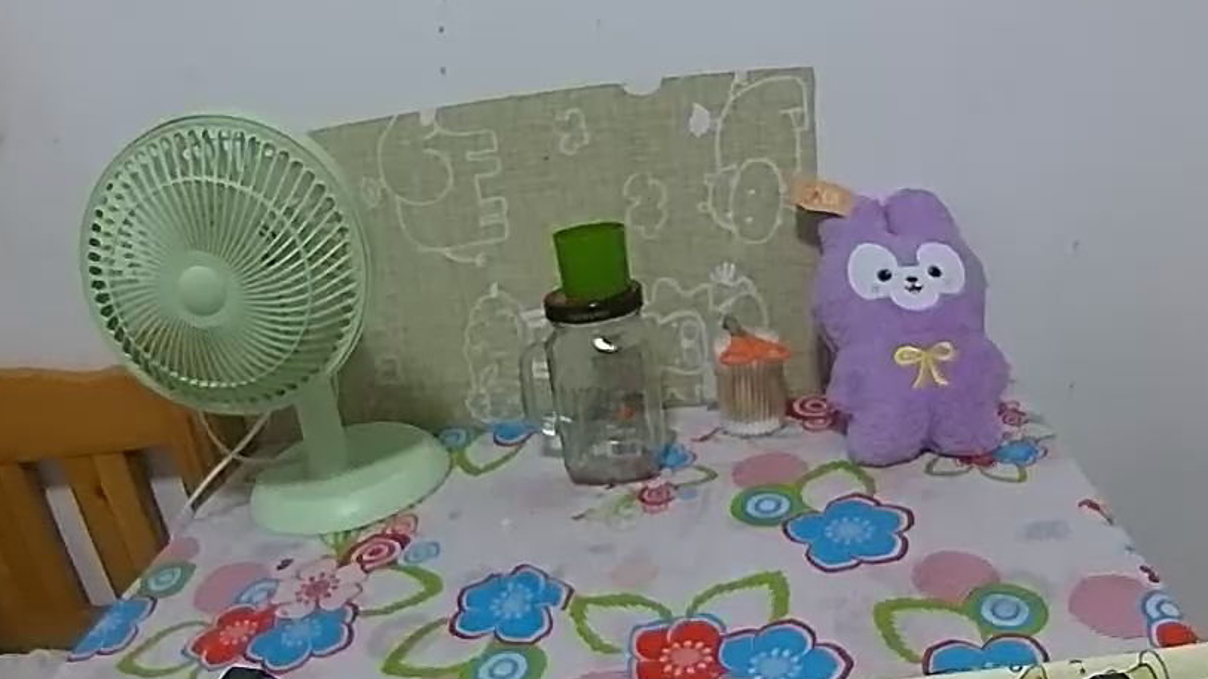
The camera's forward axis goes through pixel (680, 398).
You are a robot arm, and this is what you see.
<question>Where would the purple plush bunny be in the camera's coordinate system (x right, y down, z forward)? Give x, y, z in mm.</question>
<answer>(170, -97, 668)</answer>
